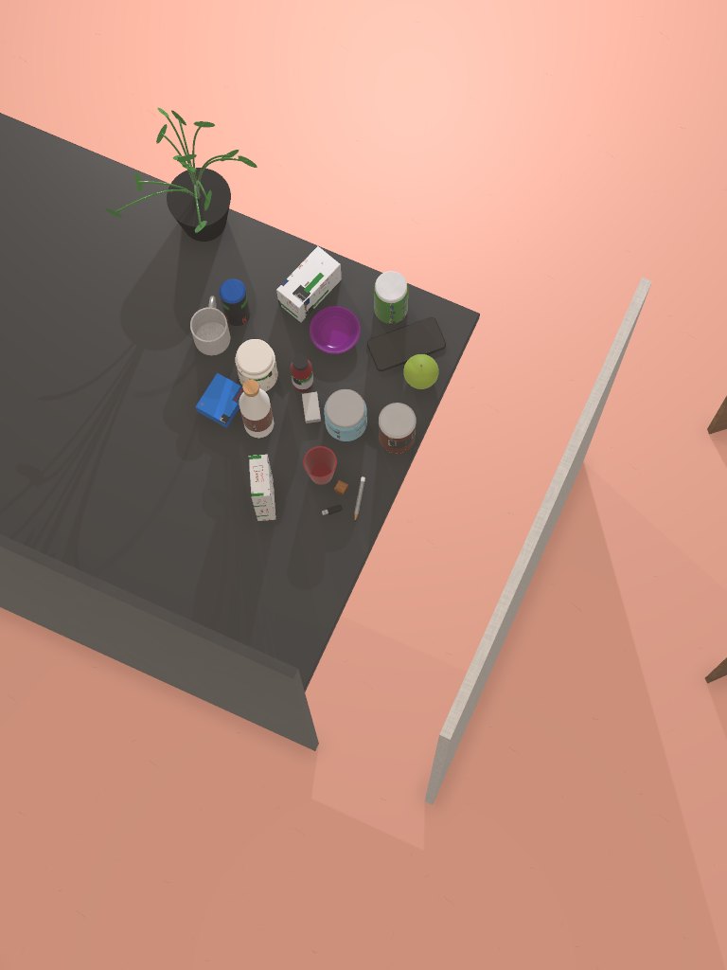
Is the distance from the camera to the bottle at (256, 410) greater than the distance to the spot at pixel (677, 584)? Return a boolean.
Answer:
false
From the camera's point of view, is the box at (262, 487) more than 200 cm away? Return a boolean.
Answer:
true
What is the depth value of the spot at pixel (366, 423)? In cm, please. Just the number.
Answer:
355
From the camera's point of view, is the can at (397, 427) more than 700 cm away? Return a boolean.
Answer:
false
How far into the scene is the spot at pixel (190, 327), counting from the camera? In cm, please. Just the number.
Answer:
354
depth from camera for the spot at pixel (376, 364)
In cm, please. Just the number.
Answer:
359
